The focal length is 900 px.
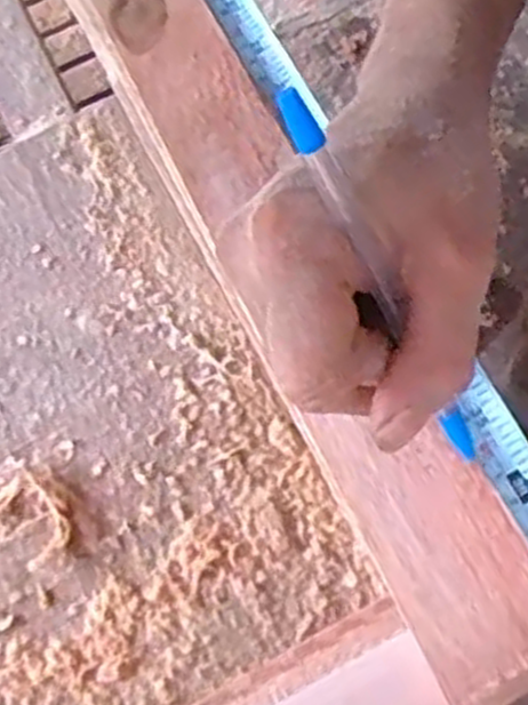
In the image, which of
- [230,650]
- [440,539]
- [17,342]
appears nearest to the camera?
[440,539]

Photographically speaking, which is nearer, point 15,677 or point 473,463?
point 473,463

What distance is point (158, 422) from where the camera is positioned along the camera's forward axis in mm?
476

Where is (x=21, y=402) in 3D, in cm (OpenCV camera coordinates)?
(-12.6, 2.4, 49.6)

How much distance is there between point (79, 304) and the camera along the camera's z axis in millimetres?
504

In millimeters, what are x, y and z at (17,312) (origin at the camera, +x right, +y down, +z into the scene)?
(-135, -24, 511)

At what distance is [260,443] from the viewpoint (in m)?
0.46

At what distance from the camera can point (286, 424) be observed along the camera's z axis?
1.507 feet

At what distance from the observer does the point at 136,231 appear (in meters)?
0.51

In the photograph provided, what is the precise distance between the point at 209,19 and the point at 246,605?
0.872 ft

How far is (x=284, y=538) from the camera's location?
44.6cm

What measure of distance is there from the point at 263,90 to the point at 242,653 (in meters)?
0.25

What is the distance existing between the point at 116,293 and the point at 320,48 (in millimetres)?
1058

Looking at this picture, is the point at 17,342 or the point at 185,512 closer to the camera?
the point at 185,512

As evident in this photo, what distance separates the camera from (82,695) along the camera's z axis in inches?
17.58

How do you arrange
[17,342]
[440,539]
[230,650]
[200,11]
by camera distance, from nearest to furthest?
[440,539] < [200,11] < [230,650] < [17,342]

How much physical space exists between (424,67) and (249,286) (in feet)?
0.30

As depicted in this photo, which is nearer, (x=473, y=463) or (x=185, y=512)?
(x=473, y=463)

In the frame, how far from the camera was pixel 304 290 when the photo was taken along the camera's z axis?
0.800 feet

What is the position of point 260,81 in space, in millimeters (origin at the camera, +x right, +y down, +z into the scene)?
(-2, -112, 363)

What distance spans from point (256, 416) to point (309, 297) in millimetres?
226

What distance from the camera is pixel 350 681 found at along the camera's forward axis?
0.30 meters

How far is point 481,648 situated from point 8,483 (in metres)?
0.28
